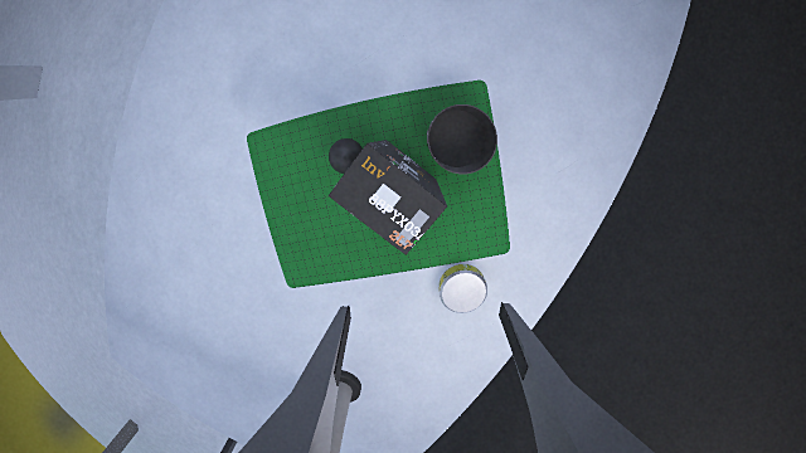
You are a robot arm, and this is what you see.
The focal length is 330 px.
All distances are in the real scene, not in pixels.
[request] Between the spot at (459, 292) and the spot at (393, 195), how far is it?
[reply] Approximately 28.5 cm
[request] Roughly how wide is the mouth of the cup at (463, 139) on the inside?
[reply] Approximately 9.6 cm
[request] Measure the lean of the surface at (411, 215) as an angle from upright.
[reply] Approximately 90°
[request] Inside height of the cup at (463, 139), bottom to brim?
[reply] Approximately 7.2 cm
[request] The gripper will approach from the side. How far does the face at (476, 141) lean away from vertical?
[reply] Approximately 89°
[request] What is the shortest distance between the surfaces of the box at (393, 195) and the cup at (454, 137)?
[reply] Approximately 2.3 cm
